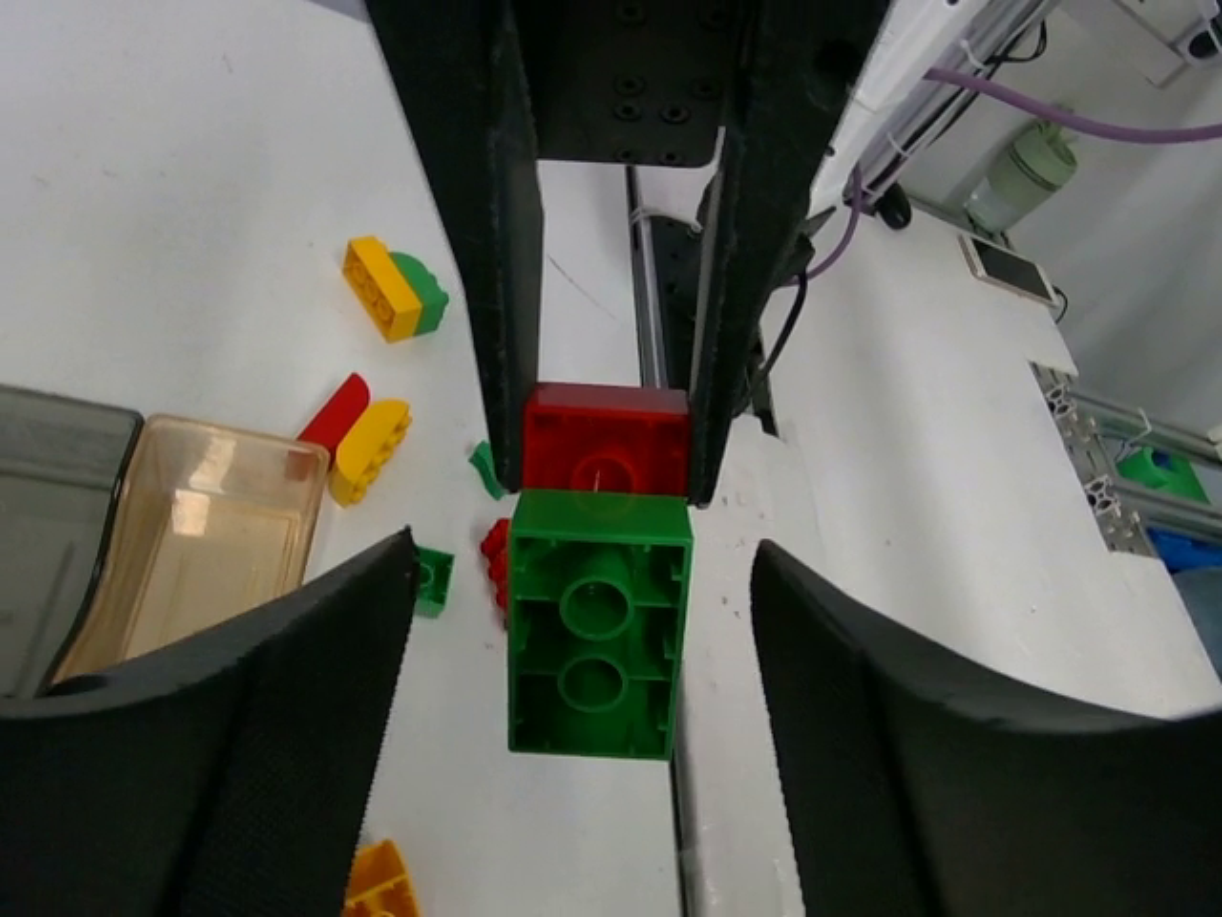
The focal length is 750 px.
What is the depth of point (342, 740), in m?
0.112
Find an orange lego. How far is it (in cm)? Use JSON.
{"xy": [379, 889], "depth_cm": 30.4}
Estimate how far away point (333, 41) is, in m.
0.617
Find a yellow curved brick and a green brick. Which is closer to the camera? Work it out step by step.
Yellow curved brick: at (379, 428), depth ≈ 42.1 cm
Green brick: at (600, 562), depth ≈ 12.7 cm
Depths: 12.7 < 42.1
Answer: green brick
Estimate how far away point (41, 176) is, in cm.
44.3
